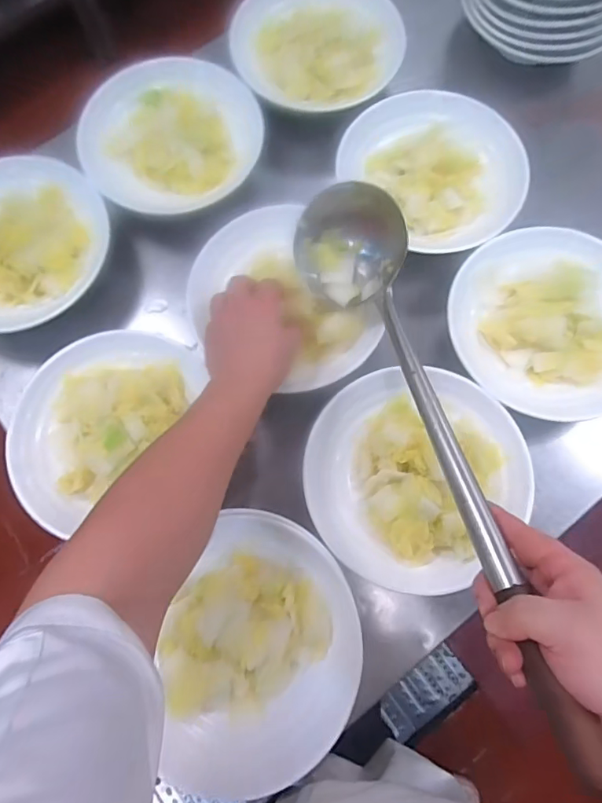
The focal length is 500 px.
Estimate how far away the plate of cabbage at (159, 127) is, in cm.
60.7
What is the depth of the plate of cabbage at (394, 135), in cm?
59.5
